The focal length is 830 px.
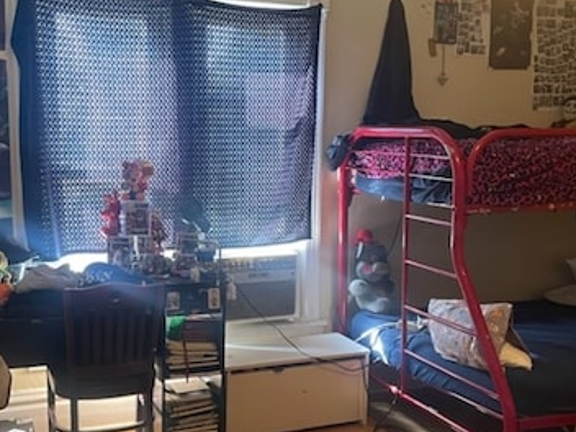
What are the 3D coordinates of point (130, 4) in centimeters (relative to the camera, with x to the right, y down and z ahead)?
(-70, -94, 373)

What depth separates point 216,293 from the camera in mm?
3549

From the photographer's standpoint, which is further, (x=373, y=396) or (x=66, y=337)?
(x=373, y=396)

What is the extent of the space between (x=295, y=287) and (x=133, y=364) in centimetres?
127

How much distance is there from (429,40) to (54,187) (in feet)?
6.87

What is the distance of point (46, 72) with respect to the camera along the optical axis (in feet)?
11.8

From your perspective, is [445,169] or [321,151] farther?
[321,151]

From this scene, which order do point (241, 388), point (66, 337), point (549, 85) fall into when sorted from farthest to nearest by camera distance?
point (549, 85) → point (241, 388) → point (66, 337)

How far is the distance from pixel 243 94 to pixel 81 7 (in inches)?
33.2

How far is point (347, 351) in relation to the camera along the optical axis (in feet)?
12.9

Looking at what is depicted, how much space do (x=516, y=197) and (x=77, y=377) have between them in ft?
5.99

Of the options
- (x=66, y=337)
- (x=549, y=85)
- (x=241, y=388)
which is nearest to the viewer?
(x=66, y=337)

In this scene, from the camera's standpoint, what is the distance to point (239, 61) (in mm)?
3986

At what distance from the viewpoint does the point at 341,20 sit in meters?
4.24

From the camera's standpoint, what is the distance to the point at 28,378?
377cm

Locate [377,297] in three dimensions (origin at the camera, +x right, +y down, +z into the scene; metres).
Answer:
(0.44, 0.40, 4.15)

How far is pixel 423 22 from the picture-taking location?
14.5 feet

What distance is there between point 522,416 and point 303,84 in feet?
6.28

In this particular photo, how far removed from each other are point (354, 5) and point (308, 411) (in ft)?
6.64

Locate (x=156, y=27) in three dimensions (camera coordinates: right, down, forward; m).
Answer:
(-0.60, -0.85, 3.79)

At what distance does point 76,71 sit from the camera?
3.66 meters

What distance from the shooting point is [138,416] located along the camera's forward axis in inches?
150
